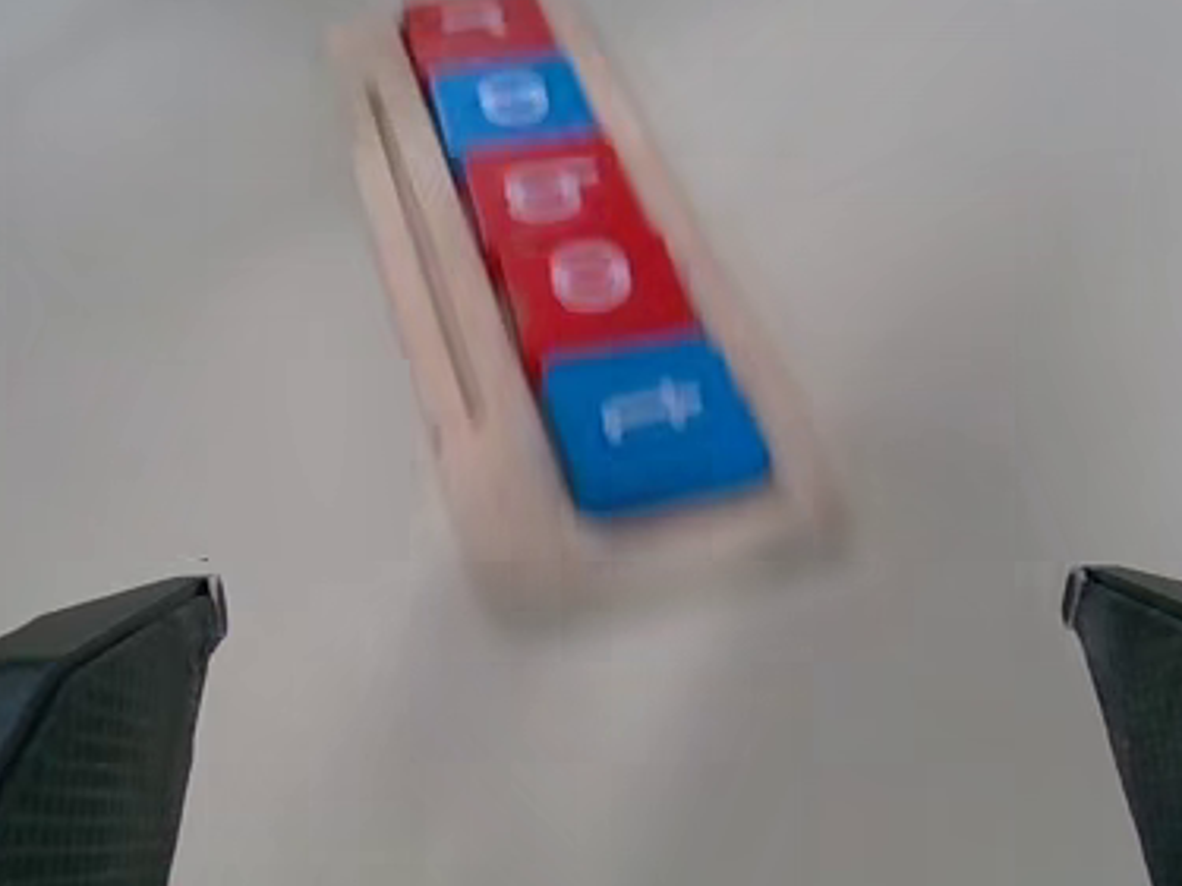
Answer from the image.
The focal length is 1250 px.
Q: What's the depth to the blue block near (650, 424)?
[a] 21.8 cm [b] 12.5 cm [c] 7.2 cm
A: a
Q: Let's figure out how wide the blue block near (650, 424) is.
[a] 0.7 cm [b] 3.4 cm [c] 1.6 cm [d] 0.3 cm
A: b
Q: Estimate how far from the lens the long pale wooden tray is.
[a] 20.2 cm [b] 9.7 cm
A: a
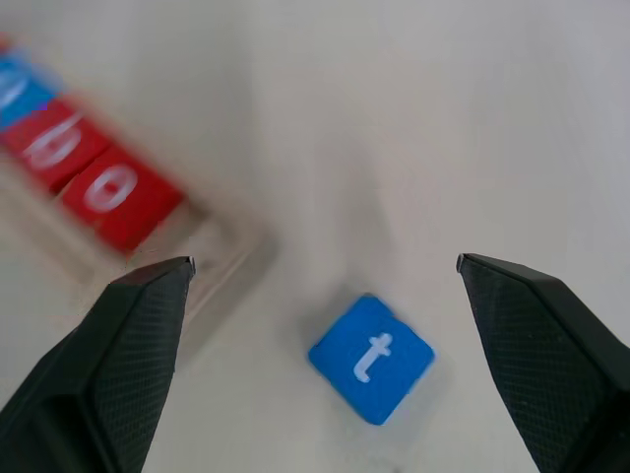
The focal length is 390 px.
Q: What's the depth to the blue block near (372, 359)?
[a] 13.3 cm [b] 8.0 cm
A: a
